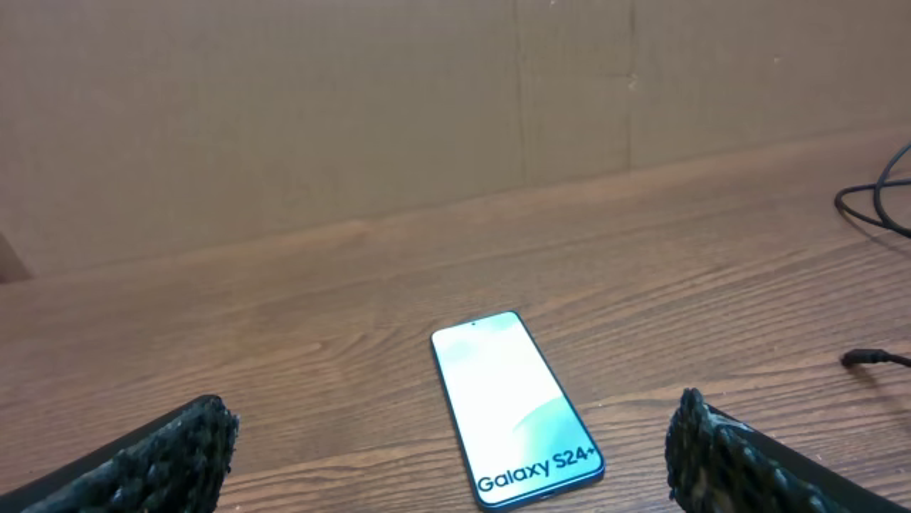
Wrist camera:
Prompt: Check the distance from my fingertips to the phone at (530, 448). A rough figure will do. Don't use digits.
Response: Twenty centimetres

